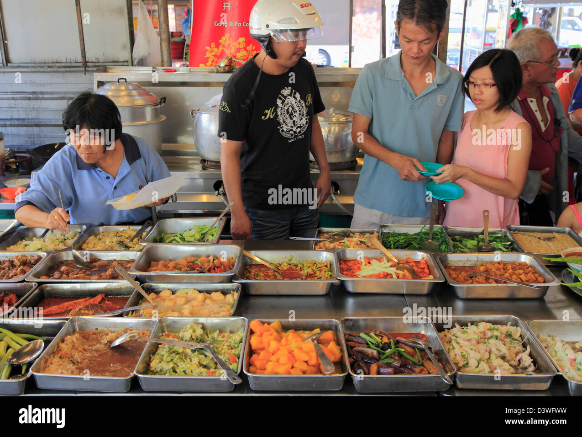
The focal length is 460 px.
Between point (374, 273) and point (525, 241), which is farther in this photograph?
point (525, 241)

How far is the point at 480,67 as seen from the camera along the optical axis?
2459mm

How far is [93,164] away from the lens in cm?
255

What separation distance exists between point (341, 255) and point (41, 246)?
61.2 inches

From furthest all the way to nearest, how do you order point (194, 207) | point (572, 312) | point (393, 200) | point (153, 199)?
point (194, 207), point (393, 200), point (153, 199), point (572, 312)

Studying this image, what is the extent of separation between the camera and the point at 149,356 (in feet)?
5.00

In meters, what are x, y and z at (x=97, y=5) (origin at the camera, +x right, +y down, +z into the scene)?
(-2.06, -2.27, 4.86)

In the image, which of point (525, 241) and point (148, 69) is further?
point (148, 69)

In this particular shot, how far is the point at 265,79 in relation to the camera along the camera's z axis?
256 cm

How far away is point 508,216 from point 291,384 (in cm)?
191

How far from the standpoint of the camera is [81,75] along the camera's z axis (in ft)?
16.9

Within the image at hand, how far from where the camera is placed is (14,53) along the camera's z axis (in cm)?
513

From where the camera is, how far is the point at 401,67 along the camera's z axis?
2701 millimetres

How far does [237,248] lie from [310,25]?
3.83 ft

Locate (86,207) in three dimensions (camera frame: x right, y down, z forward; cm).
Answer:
(-118, -6, 264)

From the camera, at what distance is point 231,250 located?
2.24 metres

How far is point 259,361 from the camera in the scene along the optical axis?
1.49 metres

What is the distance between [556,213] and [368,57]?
18.7ft

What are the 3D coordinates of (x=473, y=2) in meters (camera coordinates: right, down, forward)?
(3.57, -4.22, 8.89)

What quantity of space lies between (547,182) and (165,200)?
2.70m

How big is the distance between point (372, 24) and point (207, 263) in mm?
7548
